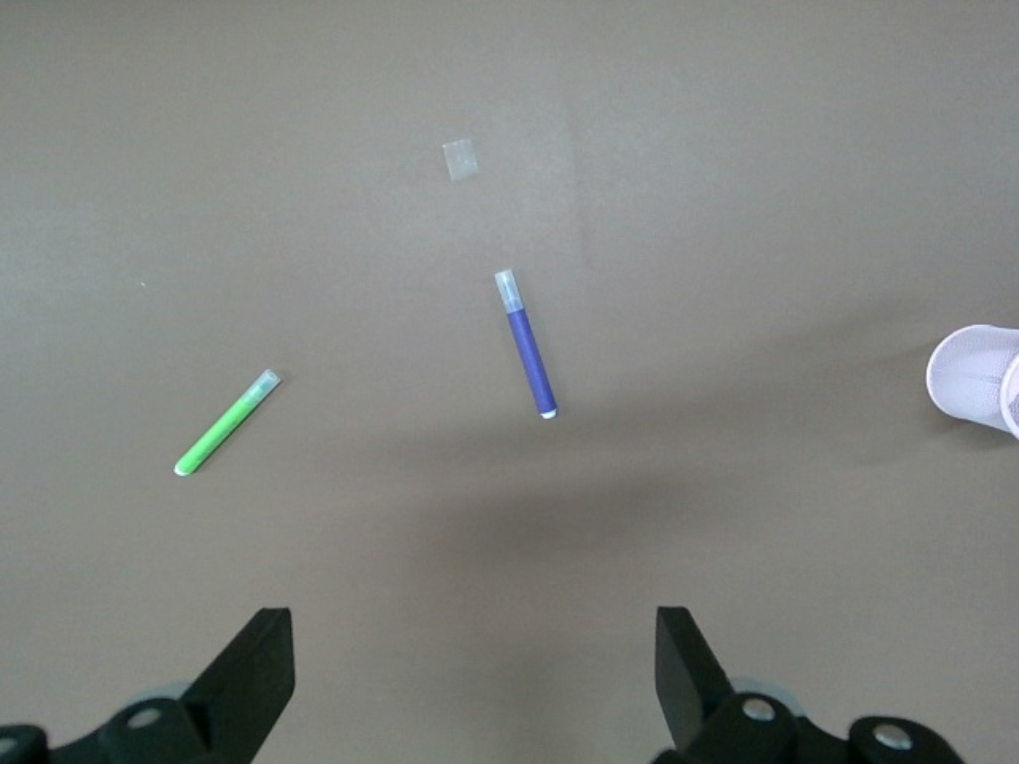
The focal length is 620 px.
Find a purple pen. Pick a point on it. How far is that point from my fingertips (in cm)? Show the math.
Where the fingertips would meet: pixel (475, 622), depth ≈ 16.4 cm
Purple pen: pixel (503, 279), depth ≈ 52.3 cm
Forward = object depth − fingertip depth = 52.3 − 16.4 = 35.9 cm
Right of the fingertips ≈ 0.1 cm
Down from the fingertips ≈ -15.5 cm
Straight-line distance = √(forward² + right² + down²) = √(35.9² + 0.1² + (-15.5)²) = 39.1 cm
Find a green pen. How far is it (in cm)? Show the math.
Position in the image: (239, 413)
Opposite edges: (177, 475), (275, 374)
Size in pixels = √((275 − 177)² + (475 − 374)²) = 141 px
Physical size ≈ 13.3 cm
Distance = focal length × physical size ÷ size in pixels = 620 × 13.3 ÷ 141 = 58.5 cm
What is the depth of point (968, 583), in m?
0.55
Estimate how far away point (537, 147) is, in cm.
50.9
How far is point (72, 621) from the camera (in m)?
0.60
